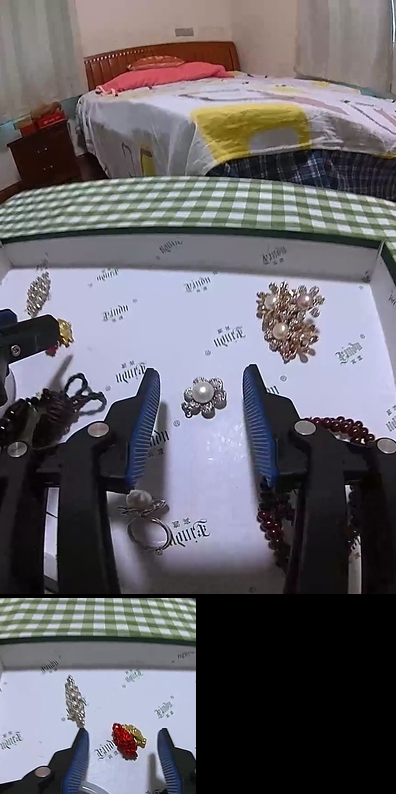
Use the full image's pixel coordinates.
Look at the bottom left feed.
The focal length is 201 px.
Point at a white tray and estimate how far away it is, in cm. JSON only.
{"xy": [26, 670], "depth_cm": 16.8}
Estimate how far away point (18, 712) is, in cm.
14.2
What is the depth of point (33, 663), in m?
0.167
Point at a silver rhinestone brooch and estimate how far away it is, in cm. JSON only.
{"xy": [75, 706], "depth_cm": 15.3}
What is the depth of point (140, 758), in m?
0.137
